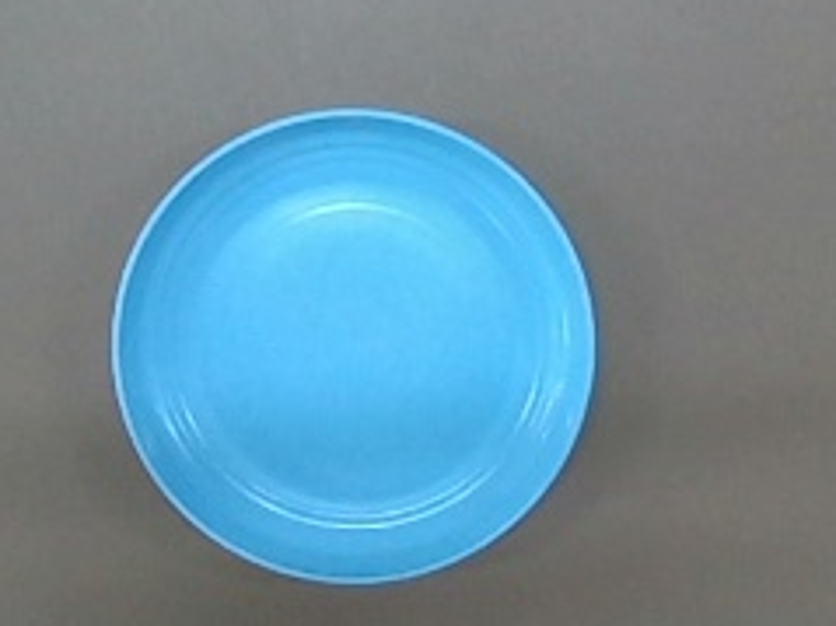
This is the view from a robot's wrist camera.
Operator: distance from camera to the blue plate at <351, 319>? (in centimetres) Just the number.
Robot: 57.6
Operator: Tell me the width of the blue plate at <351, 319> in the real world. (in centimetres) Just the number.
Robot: 19.7
